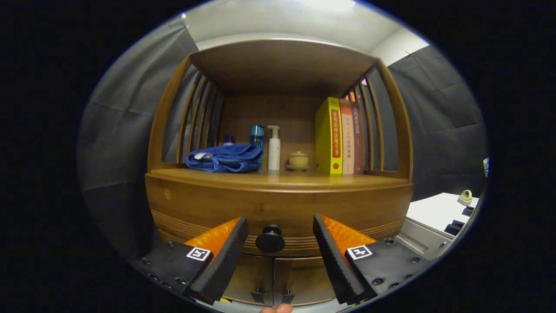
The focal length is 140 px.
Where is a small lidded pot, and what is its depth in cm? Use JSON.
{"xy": [298, 160], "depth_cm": 50.1}
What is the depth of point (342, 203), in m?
0.201
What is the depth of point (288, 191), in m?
0.202
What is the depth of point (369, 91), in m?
0.347
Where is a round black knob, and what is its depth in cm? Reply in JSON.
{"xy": [269, 238], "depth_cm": 14.9}
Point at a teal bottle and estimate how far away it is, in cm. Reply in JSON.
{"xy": [256, 135], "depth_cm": 51.9}
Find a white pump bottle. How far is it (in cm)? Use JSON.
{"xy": [274, 148], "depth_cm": 53.3}
